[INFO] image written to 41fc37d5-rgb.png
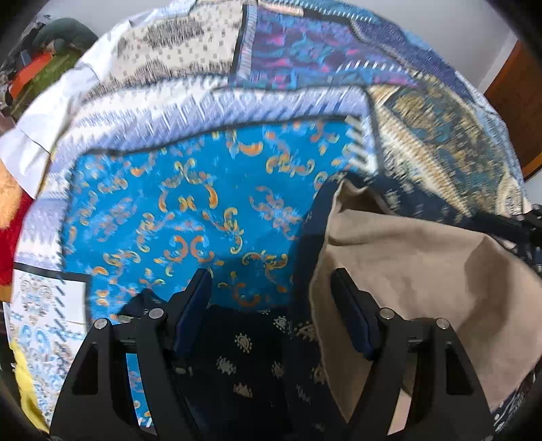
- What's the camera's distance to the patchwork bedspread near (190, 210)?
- 14.2 centimeters
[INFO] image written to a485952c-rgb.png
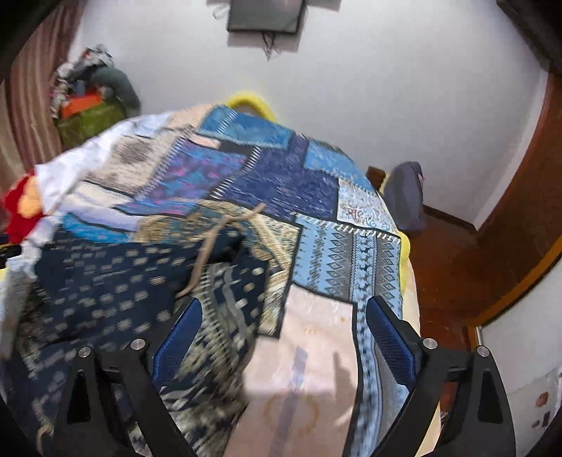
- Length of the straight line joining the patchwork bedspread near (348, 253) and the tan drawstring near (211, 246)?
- 20.1 centimeters
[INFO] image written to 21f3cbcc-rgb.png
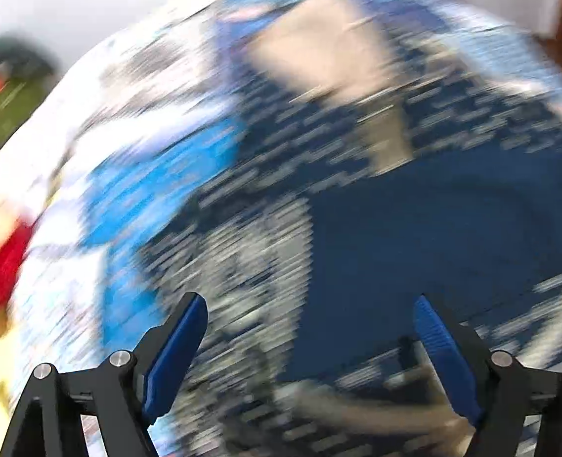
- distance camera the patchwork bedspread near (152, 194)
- 32.1 centimeters
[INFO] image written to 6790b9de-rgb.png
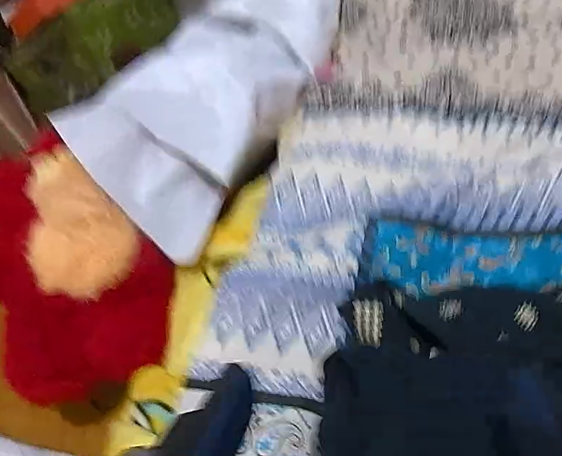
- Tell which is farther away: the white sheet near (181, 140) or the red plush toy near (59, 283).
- The white sheet
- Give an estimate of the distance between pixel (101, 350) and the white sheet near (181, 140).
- 18.7 centimeters
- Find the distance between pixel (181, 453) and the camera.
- 8.1 centimeters
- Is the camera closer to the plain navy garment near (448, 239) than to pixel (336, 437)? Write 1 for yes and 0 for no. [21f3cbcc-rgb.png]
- 0
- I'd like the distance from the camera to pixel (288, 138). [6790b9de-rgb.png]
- 34.9 centimeters
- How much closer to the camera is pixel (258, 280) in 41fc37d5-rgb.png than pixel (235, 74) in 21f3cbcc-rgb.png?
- 28.1 centimeters
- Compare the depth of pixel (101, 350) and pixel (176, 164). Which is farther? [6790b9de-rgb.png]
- Pixel (176, 164)
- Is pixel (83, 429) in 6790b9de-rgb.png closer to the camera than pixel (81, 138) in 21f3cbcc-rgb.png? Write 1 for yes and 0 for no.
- 1
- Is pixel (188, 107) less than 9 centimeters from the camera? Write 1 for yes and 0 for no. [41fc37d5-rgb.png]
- 0
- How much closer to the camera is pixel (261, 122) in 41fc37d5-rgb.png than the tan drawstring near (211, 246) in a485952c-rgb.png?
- 11.2 centimeters
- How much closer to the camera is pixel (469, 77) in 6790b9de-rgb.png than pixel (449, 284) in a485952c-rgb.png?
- 73.1 centimeters
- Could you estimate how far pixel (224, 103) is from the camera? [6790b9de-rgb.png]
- 39.5 centimeters
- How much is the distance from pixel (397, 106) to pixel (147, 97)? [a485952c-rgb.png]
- 171.6 centimeters
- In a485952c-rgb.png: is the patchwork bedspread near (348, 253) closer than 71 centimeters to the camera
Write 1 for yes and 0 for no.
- 1
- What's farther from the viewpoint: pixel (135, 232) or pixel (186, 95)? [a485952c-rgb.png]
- Pixel (186, 95)
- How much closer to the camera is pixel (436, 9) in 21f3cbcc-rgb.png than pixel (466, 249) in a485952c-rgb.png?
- 92.2 centimeters
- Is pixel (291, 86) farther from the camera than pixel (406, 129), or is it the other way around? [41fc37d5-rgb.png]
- Pixel (291, 86)
